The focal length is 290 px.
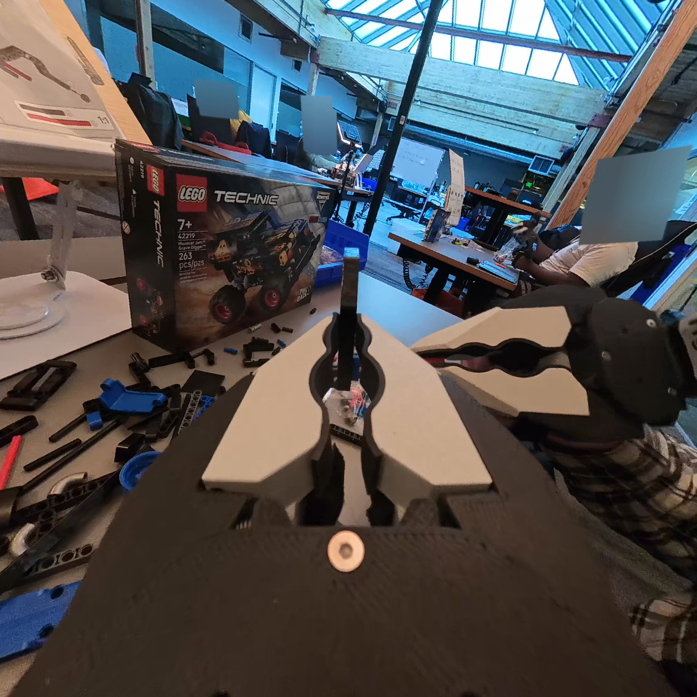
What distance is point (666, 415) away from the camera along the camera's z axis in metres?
0.158

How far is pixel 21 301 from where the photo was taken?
31.7 centimetres

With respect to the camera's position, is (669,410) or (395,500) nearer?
(395,500)

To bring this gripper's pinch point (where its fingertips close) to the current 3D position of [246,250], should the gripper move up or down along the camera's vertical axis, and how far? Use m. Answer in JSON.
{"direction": "up", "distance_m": 0.099}

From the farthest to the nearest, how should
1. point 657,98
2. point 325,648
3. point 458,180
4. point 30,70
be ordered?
1. point 657,98
2. point 458,180
3. point 30,70
4. point 325,648

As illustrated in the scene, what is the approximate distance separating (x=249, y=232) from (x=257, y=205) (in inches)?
1.19

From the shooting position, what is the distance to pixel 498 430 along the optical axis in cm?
7.5

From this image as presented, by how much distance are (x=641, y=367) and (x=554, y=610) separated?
0.183 metres

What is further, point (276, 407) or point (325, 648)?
point (276, 407)

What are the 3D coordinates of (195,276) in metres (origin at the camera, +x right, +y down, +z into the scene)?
(-0.156, -0.074, 0.298)

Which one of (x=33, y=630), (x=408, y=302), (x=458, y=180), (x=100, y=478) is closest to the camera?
(x=33, y=630)

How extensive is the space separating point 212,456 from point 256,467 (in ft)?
0.037

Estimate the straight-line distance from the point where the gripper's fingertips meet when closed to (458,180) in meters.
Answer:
2.348

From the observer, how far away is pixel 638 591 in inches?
39.89

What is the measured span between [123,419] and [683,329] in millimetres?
388

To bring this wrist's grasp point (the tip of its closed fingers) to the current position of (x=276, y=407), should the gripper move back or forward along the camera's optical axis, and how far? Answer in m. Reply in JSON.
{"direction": "back", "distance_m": 0.069}

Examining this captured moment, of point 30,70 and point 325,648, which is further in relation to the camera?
point 30,70

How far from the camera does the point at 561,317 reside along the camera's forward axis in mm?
170

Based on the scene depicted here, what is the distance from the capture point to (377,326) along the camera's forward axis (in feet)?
0.401

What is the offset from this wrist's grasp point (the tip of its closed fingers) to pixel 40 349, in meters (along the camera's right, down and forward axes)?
(-0.295, 0.017, 0.128)

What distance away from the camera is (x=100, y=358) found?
0.970 feet

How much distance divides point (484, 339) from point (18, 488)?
29.3 centimetres

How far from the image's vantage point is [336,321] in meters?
0.130

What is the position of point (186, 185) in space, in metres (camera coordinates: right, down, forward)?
(-0.138, -0.139, 0.250)

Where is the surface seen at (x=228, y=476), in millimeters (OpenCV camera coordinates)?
(-27, 28, 65)

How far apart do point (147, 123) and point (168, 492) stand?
396.7 centimetres

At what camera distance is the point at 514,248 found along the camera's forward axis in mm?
1987
